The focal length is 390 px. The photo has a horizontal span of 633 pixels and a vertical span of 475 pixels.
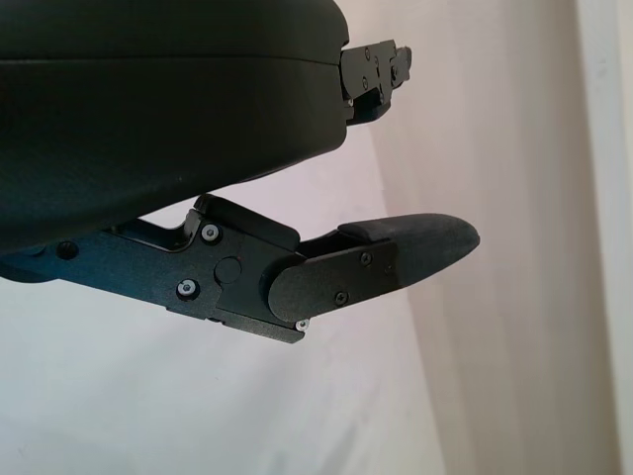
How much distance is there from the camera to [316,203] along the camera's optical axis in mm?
354

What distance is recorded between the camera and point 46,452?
0.598 ft

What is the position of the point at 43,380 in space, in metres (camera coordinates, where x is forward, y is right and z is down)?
(0.184, -0.130, 0.070)

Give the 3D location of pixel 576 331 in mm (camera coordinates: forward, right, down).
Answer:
(532, 360, 134)

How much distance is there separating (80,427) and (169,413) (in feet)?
0.158

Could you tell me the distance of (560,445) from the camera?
1.939 feet

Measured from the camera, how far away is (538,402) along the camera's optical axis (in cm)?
58.9

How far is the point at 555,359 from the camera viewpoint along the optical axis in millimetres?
558

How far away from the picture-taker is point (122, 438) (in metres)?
0.207

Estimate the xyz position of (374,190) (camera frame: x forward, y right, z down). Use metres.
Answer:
(0.432, 0.065, -0.048)

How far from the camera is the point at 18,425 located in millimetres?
175

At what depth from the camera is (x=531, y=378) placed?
583 mm

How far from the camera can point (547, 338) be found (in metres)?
0.554
